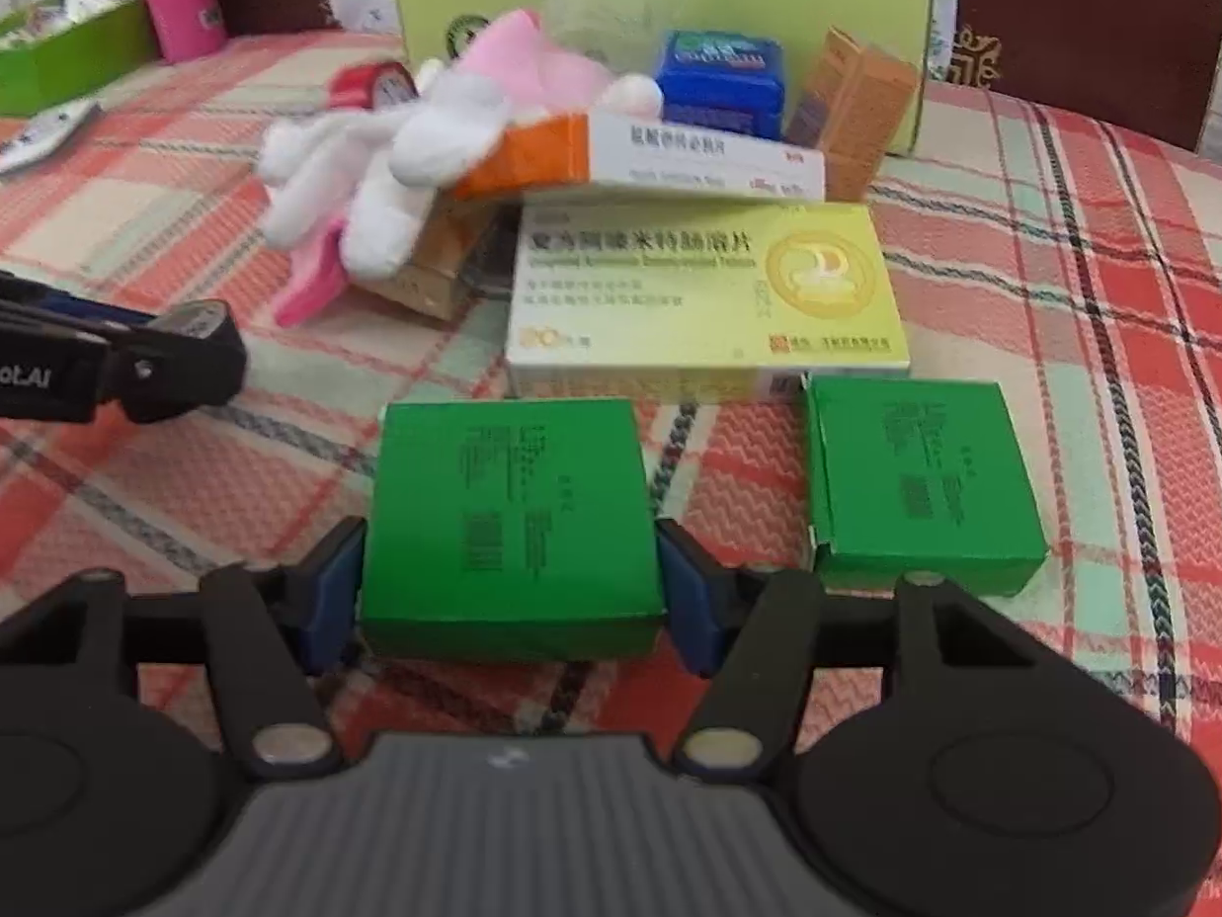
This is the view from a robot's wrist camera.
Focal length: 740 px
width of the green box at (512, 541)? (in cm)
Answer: 5.3 centimeters, roughly.
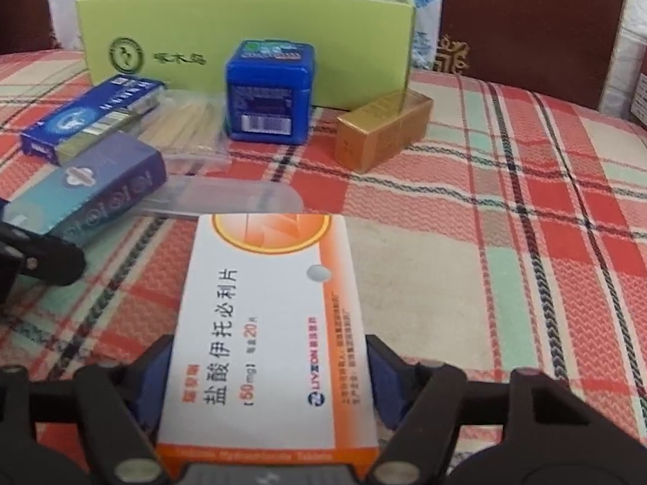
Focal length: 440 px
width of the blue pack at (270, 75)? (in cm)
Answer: 5.2 centimeters, roughly.
